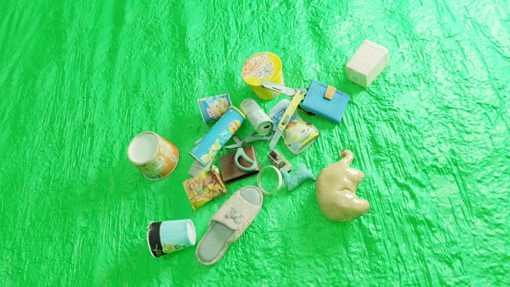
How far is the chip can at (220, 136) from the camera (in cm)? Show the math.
Opposite edges: (241, 111), (196, 160)
True size across the line of sight ≈ 21.6 cm
Size in pixels = √((241 - 196)² + (160 - 111)²) = 67 px
Focal length ≈ 370 px
Distance from the camera = focal length · true size / size in pixels = 370 · 21.6 / 67 = 119.3 cm
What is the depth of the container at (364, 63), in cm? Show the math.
Opposite edges: (381, 45), (354, 82)
True size across the line of sight ≈ 14.5 cm
Size in pixels = √((381 - 354)² + (82 - 45)²) = 46 px
Distance from the camera = focal length · true size / size in pixels = 370 · 14.5 / 46 = 116.6 cm
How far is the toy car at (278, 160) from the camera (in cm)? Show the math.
Opposite edges: (269, 152), (290, 172)
True size across the line of sight ≈ 8.9 cm
Size in pixels = √((290 - 269)² + (172 - 152)²) = 29 px
Distance from the camera = focal length · true size / size in pixels = 370 · 8.9 / 29 = 113.6 cm
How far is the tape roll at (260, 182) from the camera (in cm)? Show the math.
Opposite edges: (269, 165), (269, 194)
True size across the line of sight ≈ 8.8 cm
Size in pixels = 194 - 165 = 29 px
Distance from the camera = focal length · true size / size in pixels = 370 · 8.8 / 29 = 112.3 cm
